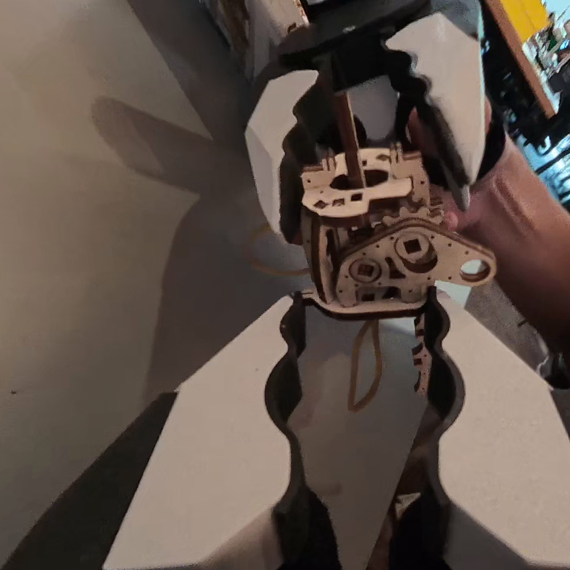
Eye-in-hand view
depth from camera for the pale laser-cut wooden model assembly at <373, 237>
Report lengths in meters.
Looks like 0.120m.

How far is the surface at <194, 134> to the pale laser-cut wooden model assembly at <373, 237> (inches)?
It comes to 7.5in.

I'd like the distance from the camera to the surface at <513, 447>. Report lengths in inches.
Maybe 2.8in.

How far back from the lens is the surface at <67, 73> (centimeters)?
Somewhere near 24.3cm.

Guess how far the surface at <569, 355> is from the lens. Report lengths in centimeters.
That's 37.8cm.

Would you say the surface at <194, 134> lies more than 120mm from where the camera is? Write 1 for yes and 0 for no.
1

